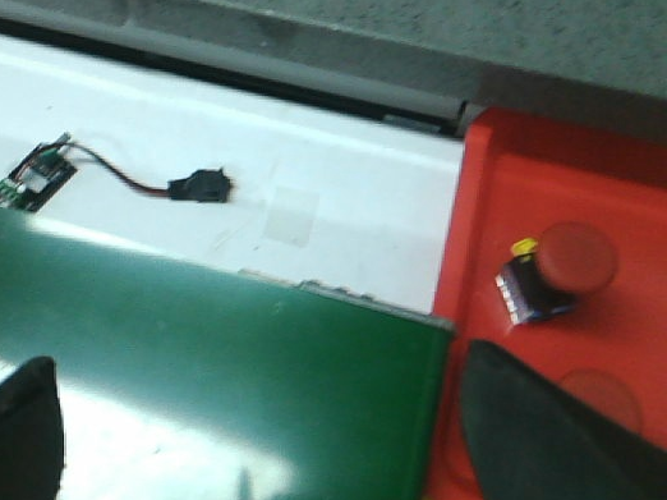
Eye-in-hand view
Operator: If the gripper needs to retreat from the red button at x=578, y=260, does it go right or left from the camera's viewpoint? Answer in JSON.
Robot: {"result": "left"}
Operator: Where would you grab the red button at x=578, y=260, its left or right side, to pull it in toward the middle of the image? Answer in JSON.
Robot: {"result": "left"}
